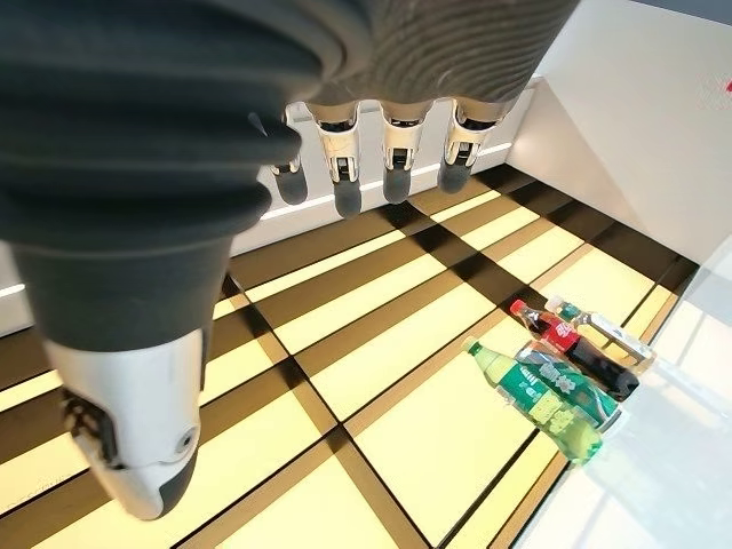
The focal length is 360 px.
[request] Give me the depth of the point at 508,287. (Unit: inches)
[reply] 36.8
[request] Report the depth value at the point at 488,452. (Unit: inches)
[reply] 24.6
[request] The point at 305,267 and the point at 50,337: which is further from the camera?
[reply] point at 305,267
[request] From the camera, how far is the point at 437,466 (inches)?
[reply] 23.7
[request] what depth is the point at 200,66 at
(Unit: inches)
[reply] 2.0
